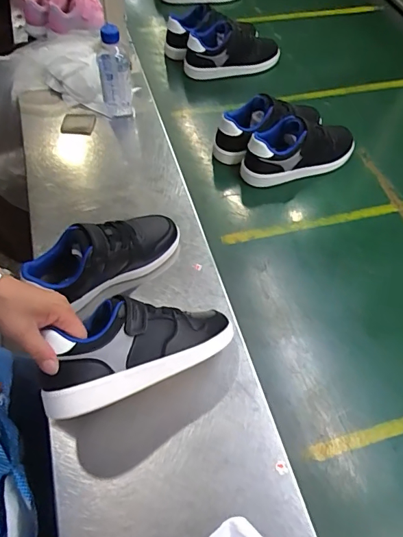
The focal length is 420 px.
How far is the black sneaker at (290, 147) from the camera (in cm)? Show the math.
Edge pixels: (240, 165), (353, 137)
Actual size across the line of sight ≈ 21.8 cm
Size in pixels = sqrt((353 - 240)^2 + (165 - 137)^2) = 116 px
Distance from the camera = focal length * actual size / size in pixels = 420 * 21.8 / 116 = 78.9 cm
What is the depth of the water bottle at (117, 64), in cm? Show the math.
Edge pixels: (107, 22), (122, 116)
Actual size across the line of sight ≈ 17.5 cm
Size in pixels = sqrt((122 - 107)^2 + (116 - 22)^2) = 95 px
Distance from the camera = focal length * actual size / size in pixels = 420 * 17.5 / 95 = 77.4 cm
